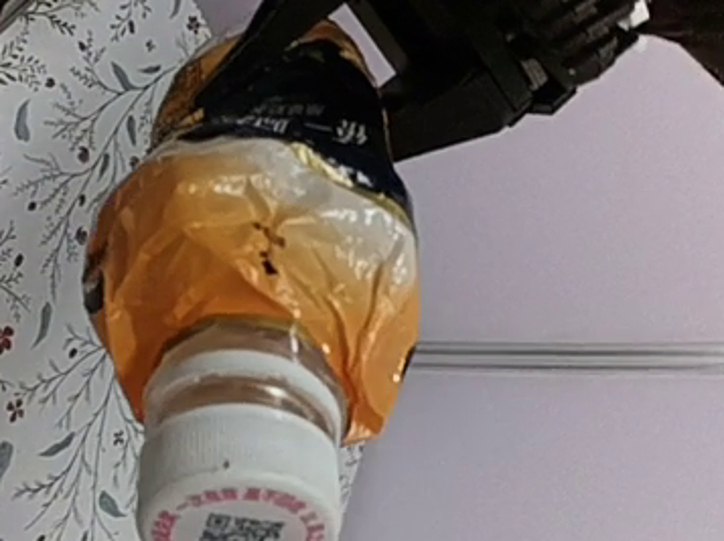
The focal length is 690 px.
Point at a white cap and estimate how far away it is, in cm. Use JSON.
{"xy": [240, 493], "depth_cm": 8.4}
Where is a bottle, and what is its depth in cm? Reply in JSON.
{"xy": [254, 254], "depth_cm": 10.6}
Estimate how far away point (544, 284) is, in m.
0.833
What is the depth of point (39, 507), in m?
0.407
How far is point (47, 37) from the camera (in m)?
0.422
